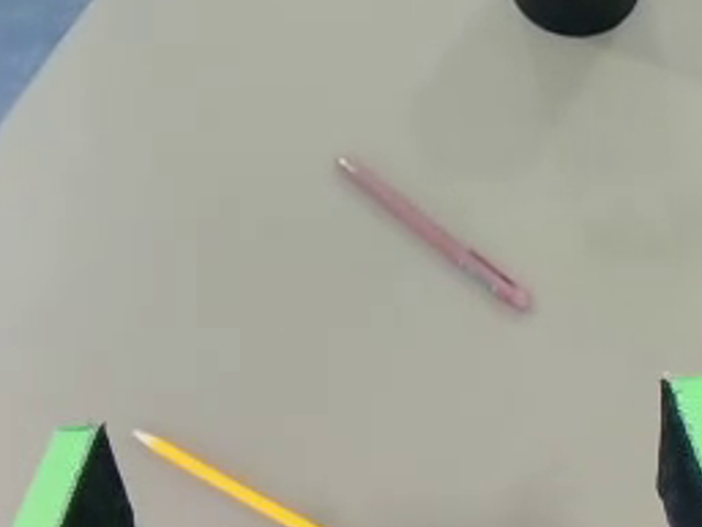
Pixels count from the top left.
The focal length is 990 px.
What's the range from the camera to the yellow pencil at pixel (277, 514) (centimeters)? 52.9 cm.
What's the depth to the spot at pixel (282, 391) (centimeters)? 55.4 cm.
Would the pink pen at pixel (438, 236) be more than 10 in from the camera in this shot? Yes.
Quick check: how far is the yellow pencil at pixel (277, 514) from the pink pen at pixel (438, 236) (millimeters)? 180 mm.
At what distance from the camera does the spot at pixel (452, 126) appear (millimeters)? 584 mm.
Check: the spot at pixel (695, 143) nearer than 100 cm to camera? Yes.
